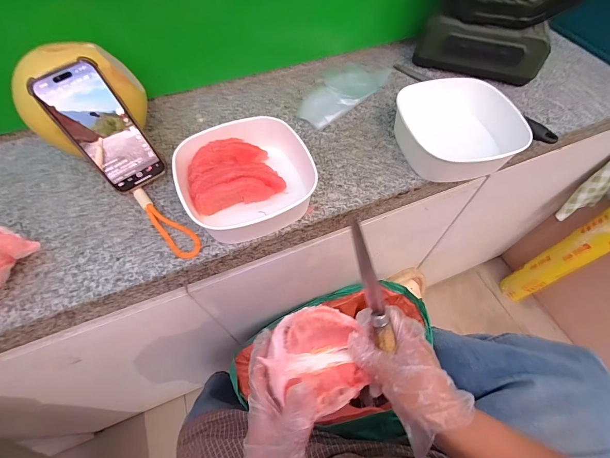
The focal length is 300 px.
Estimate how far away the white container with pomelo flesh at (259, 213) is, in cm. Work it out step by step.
Edges: (180, 201), (311, 157)
Physical size parallel to the image plane ≈ 18.2 cm
Size in pixels = sqrt((311 - 180)^2 + (201 - 157)^2) = 138 px
Distance from the camera = focal length * physical size / size in pixels = 300 * 18.2 / 138 = 39.6 cm
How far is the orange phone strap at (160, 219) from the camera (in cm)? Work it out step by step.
Edges: (132, 191), (197, 255)
Physical size parallel to the image plane ≈ 11.7 cm
Size in pixels = sqrt((197 - 132)^2 + (255 - 191)^2) = 91 px
Distance from the camera = focal length * physical size / size in pixels = 300 * 11.7 / 91 = 38.6 cm
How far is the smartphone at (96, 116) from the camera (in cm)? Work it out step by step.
Edges: (55, 69), (141, 186)
Physical size parallel to the image plane ≈ 17.6 cm
Size in pixels = sqrt((141 - 55)^2 + (186 - 69)^2) = 145 px
Distance from the camera = focal length * physical size / size in pixels = 300 * 17.6 / 145 = 36.4 cm
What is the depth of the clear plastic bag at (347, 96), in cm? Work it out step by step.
Edges: (309, 123), (390, 68)
Physical size parallel to the image plane ≈ 16.9 cm
Size in pixels = sqrt((390 - 309)^2 + (123 - 68)^2) = 98 px
Distance from the camera = focal length * physical size / size in pixels = 300 * 16.9 / 98 = 51.7 cm
